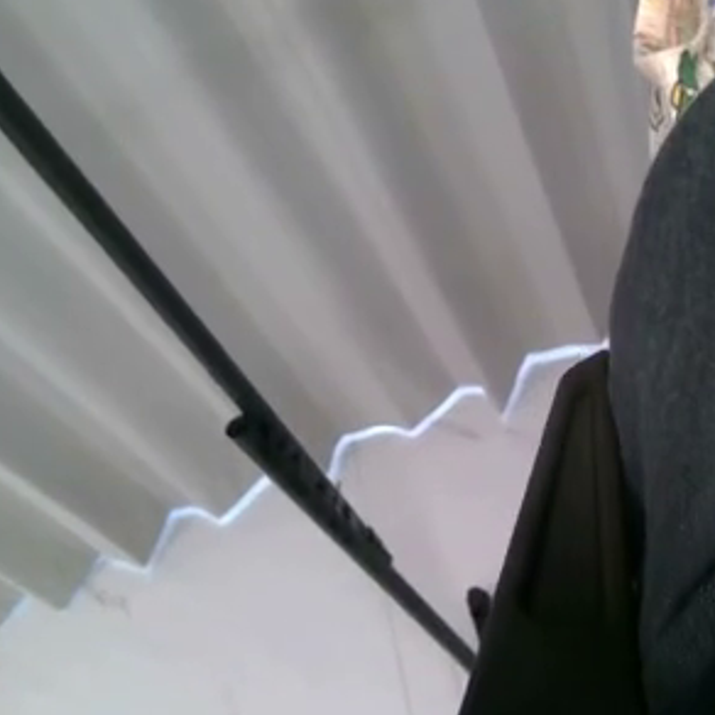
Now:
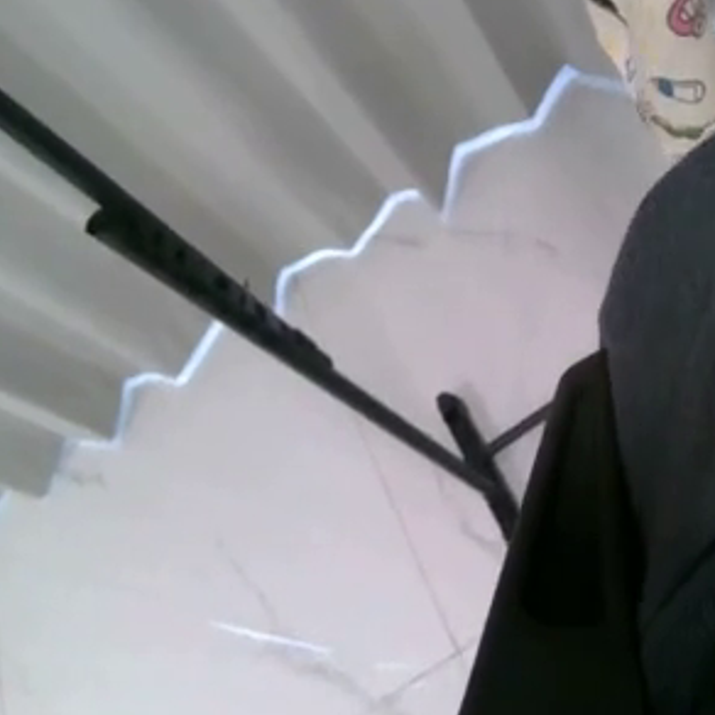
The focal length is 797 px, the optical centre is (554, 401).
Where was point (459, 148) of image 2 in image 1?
[529, 357]
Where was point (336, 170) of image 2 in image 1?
[416, 358]
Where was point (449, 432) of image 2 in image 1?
[471, 627]
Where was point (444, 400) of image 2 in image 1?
[474, 594]
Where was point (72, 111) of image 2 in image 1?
[202, 276]
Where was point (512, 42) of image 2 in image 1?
[596, 278]
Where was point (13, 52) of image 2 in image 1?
[170, 224]
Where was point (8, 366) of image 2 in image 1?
[73, 481]
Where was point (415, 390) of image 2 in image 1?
[446, 579]
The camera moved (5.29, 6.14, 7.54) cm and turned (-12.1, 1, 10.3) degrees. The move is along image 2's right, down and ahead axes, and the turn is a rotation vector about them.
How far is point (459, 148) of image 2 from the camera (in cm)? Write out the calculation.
Match in image 1: (529, 357)
Lens distortion: small
Without the rotation = (529, 357) rotated by (12.1, -1, -10.3) degrees = (491, 191)
Parallax in y = 191 − 148 = 43 px
Pixels from centre = 191 − 401 = -210 px
Depth = (focal length × move down − pixels from centre × move ahead) ÷ parallax = (797 × 6.14 − (-210) × 7.54) ÷ 43 = (4893.58 − (-1583.4)) ÷ 43 = 6476.98 ÷ 43 = 150.6 cm
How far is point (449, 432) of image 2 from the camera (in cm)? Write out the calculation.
Match in image 1: (471, 627)
Lens distortion: small
Without the rotation = (471, 627) rotated by (12.1, -1, -10.3) degrees = (486, 466)
Parallax in x = 486 − 449 = 37 px
Pixels from centre = 486 − 554 = -68 px
Depth = (focal length × move right − pixels from centre × move ahead) ÷ parallax = (797 × 5.29 − (-68) × 7.54) ÷ 37 = (4216.13 − (-512.72)) ÷ 37 = 4728.85 ÷ 37 = 127.8 cm
